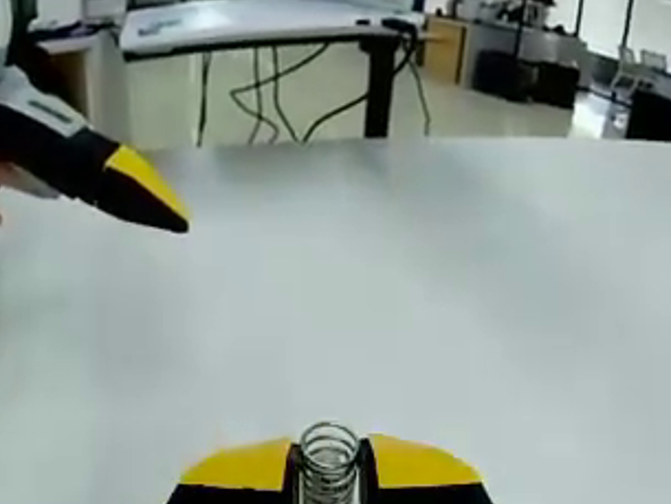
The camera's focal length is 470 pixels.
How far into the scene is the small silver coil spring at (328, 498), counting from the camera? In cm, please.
12.2 cm
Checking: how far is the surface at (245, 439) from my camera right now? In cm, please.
18.8 cm
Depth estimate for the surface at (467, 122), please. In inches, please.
138.4 in
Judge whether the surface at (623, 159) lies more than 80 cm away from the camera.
no
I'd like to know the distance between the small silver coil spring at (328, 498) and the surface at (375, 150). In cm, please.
44.6 cm
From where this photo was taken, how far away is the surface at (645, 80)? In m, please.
3.938 m
